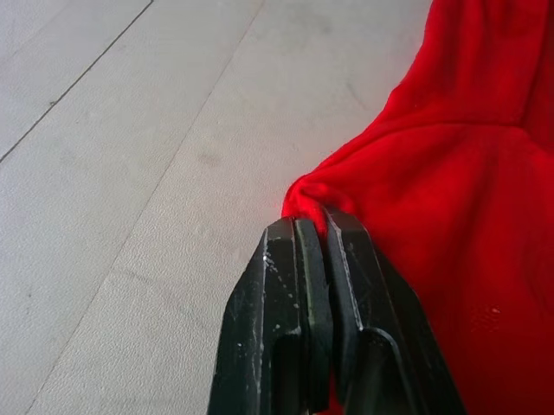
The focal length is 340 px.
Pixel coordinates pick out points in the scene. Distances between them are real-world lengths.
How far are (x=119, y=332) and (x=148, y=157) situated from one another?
0.058 metres

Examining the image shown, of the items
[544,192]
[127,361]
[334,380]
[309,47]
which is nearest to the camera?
[334,380]

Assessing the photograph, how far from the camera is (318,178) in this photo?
0.340ft

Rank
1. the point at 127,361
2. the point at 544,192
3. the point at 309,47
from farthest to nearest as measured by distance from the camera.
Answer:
the point at 309,47, the point at 544,192, the point at 127,361

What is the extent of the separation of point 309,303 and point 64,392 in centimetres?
7.1

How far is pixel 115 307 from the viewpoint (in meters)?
0.095

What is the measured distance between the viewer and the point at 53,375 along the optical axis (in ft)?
0.282

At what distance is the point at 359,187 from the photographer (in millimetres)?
106

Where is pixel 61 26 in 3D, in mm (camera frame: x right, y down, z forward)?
(-94, -78, 144)

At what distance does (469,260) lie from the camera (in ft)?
0.335

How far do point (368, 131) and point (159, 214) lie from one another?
0.076 metres

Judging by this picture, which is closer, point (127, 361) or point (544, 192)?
point (127, 361)

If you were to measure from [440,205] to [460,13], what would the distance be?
0.116 meters

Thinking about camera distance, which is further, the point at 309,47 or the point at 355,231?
the point at 309,47

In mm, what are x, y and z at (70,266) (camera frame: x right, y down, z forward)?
(-61, 18, 99)

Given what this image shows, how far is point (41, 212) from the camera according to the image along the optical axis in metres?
0.106

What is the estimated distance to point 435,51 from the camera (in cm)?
14.3

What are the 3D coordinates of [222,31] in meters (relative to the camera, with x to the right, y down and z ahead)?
(-0.025, -0.079, 0.153)

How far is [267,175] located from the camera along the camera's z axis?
4.79 inches

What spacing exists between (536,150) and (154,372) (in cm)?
15.1

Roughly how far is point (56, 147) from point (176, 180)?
44 millimetres

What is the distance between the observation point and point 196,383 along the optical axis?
88mm
